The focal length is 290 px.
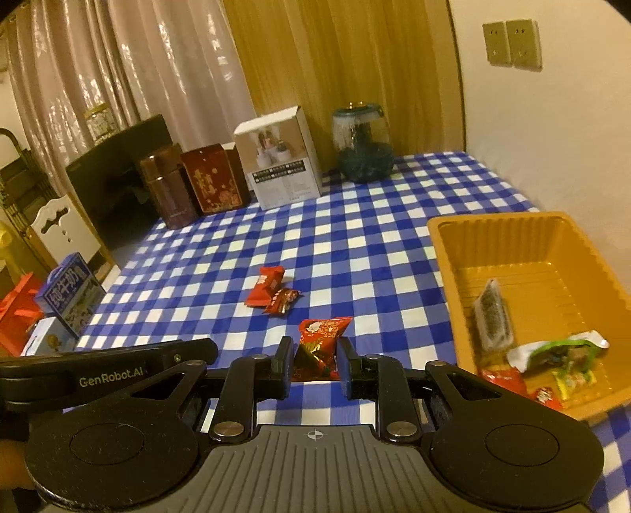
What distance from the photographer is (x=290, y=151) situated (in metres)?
0.538

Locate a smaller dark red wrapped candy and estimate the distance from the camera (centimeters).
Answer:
(282, 302), 37.0 centimeters

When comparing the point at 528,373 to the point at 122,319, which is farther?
the point at 122,319

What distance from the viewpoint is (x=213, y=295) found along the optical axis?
0.435 metres

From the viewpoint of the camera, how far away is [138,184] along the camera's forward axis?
0.791 meters

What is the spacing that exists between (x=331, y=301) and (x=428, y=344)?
134mm

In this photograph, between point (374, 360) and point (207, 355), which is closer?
point (374, 360)

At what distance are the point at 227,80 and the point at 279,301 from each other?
4.522 feet

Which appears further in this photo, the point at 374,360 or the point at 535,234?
the point at 535,234

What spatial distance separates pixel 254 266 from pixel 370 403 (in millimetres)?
294

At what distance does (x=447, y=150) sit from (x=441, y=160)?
73 millimetres

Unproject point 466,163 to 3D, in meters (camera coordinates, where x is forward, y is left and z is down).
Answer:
(0.591, -0.355, -0.255)

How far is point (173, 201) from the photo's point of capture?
2.040 feet

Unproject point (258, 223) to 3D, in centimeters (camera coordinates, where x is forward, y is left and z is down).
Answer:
(58.2, 11.1, -10.0)

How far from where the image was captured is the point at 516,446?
1.72 inches

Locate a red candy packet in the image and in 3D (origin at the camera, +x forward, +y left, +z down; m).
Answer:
(265,291), at (0.385, 0.064, 0.024)

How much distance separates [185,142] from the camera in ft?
4.680

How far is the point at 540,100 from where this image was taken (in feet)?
1.004

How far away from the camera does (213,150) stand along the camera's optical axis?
0.562m

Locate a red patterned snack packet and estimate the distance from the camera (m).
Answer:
(320,347), 0.139 m

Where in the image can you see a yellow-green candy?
[574, 381]
